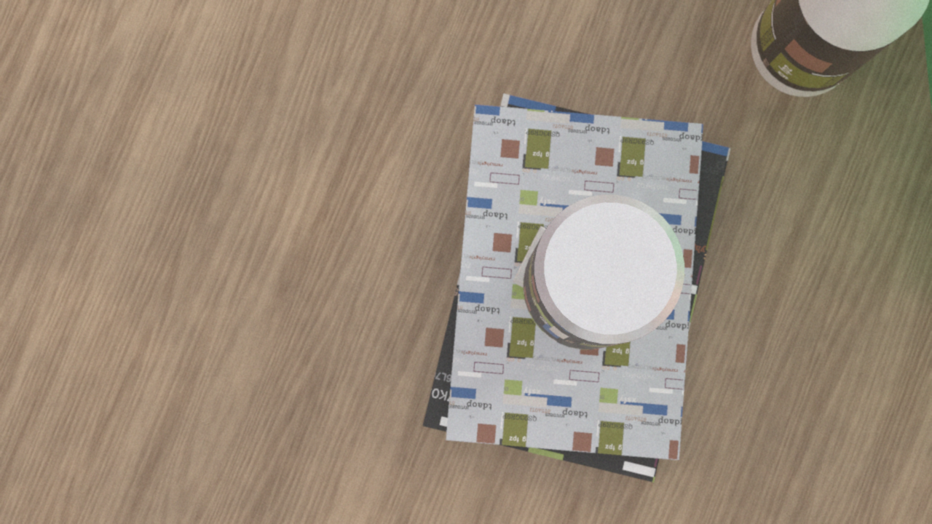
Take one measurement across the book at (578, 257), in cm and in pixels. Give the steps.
Actual span ≈ 18.4 cm
Edge pixels: (562, 449), (591, 114)
Span in the image = √((591 - 562)² + (449 - 114)²) = 336 px
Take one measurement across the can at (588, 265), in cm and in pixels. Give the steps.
Actual span ≈ 6.5 cm
Edge pixels: (540, 238), (670, 312)
Span in the image = √((670 - 540)² + (312 - 238)²) = 150 px
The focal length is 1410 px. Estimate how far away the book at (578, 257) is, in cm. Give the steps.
Distance = focal length · actual span / span in the image = 1410 · 18.4 / 336 = 77.2 cm
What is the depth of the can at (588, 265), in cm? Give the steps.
Distance = focal length · actual span / span in the image = 1410 · 6.5 / 150 = 61.1 cm
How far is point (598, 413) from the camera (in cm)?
76.3
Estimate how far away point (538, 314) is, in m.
0.68
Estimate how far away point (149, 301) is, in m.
0.80
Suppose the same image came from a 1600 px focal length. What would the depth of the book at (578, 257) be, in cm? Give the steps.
Distance = focal length · actual span / span in the image = 1600 · 18.4 / 336 = 87.6 cm
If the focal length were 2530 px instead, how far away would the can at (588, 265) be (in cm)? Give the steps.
Distance = focal length · actual span / span in the image = 2530 · 6.5 / 150 = 109.6 cm
